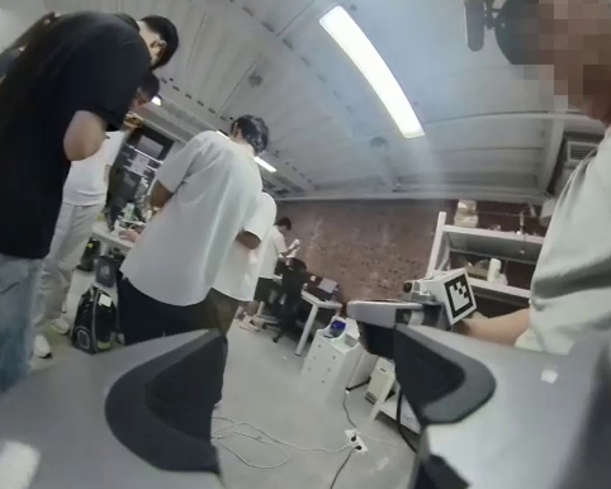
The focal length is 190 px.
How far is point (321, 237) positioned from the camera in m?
3.509

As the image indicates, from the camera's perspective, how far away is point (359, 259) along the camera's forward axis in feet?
9.239

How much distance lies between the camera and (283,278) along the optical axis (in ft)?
8.537

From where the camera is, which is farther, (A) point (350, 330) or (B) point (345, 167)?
(B) point (345, 167)

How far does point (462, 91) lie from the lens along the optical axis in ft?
3.476

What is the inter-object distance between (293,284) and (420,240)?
1752 millimetres

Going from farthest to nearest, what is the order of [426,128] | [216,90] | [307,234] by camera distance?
[307,234] → [216,90] → [426,128]

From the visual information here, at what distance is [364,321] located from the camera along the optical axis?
236mm

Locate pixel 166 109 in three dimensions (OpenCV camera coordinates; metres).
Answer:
(-2.575, -2.471, 2.635)

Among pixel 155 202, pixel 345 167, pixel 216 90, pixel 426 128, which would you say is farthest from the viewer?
pixel 345 167

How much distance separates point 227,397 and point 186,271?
3.643ft

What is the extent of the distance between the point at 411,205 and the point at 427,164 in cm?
63.0

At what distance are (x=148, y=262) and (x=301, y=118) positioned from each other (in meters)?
2.468

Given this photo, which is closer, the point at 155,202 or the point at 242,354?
the point at 155,202

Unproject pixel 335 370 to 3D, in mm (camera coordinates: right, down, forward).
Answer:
(267, 1158, 1566)

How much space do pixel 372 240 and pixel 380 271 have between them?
517 mm

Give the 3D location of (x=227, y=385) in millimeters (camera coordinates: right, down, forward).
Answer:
(-602, 1090, 1232)

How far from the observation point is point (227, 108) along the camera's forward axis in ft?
8.023

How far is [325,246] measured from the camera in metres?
3.371

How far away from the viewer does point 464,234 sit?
139.9cm

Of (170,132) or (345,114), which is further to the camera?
(170,132)

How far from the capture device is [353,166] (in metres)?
2.919

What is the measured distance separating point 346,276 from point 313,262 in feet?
2.477
